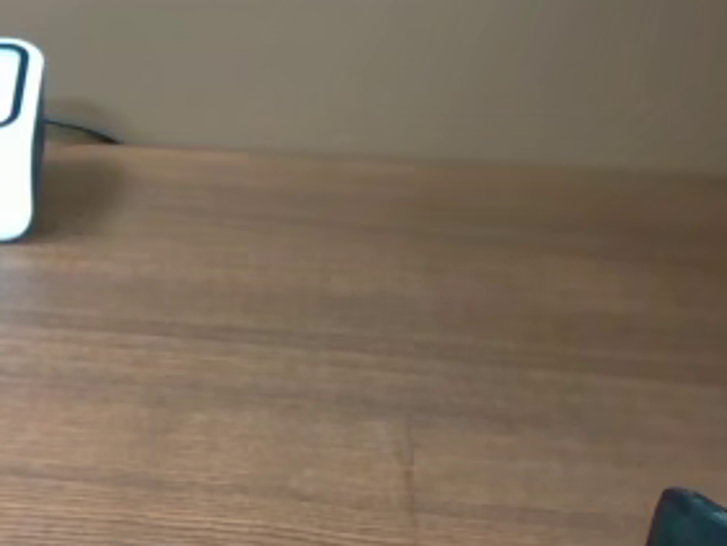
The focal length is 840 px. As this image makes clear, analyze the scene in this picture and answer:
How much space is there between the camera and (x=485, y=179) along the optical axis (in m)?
0.624

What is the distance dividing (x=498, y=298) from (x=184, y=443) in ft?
0.678

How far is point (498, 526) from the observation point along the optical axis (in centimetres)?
34.0

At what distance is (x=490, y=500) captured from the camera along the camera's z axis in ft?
1.154

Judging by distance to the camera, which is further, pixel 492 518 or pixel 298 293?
pixel 298 293

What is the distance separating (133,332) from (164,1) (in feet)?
0.869

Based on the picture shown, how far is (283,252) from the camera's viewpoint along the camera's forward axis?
0.501 m

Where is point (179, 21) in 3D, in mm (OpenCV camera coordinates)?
(-129, -177, 570)

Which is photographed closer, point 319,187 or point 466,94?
point 319,187

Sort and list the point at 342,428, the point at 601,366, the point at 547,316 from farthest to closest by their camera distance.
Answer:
the point at 547,316, the point at 601,366, the point at 342,428

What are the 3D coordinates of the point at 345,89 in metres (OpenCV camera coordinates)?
(-0.014, -0.134, 0.609)

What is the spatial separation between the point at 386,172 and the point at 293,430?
28.7cm

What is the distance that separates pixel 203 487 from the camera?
0.333 metres

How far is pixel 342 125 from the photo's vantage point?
24.57 inches

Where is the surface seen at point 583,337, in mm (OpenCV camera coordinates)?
(112, 33, 462)

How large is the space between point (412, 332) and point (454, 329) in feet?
0.075

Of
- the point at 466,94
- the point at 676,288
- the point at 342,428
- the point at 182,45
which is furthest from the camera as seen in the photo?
the point at 466,94

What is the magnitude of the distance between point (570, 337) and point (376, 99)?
24.4 centimetres

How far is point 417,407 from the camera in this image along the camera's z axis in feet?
1.294

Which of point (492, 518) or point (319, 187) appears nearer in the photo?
point (492, 518)

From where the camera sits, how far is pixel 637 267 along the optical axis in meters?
0.534

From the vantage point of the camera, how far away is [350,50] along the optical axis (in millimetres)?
594

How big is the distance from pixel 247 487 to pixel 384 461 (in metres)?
0.060
